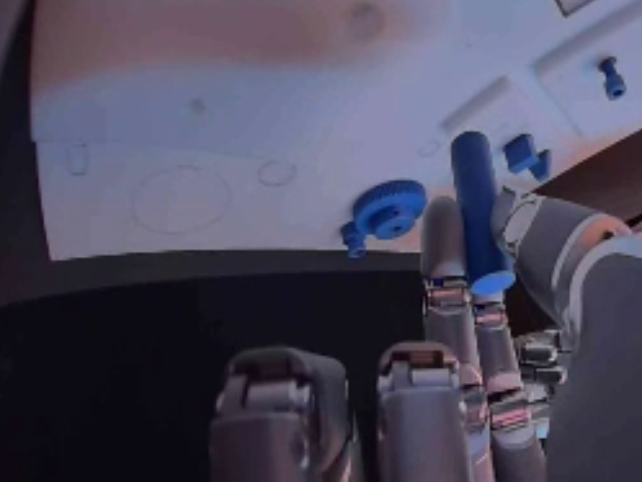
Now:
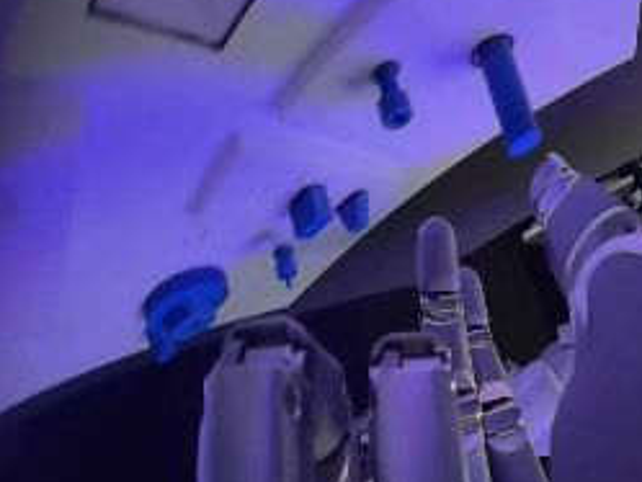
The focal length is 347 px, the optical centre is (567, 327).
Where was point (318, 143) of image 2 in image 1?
[545, 103]
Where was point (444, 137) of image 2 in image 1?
[609, 124]
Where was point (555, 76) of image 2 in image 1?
out of view
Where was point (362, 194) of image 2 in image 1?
[547, 154]
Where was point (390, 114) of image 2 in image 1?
[612, 91]
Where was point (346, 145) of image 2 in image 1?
[558, 111]
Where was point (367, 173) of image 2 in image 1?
[555, 139]
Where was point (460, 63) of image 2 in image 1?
out of view
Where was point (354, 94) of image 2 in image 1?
[581, 75]
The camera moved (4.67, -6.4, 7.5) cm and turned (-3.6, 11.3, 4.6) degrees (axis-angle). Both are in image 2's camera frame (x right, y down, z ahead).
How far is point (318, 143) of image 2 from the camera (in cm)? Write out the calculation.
In image 1: (545, 103)
Lens distortion: too large to triangulate
Estimated depth ≈ 12.6 cm
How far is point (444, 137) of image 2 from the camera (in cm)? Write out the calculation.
In image 1: (609, 124)
Lens distortion: too large to triangulate
Estimated depth ≈ 19.9 cm
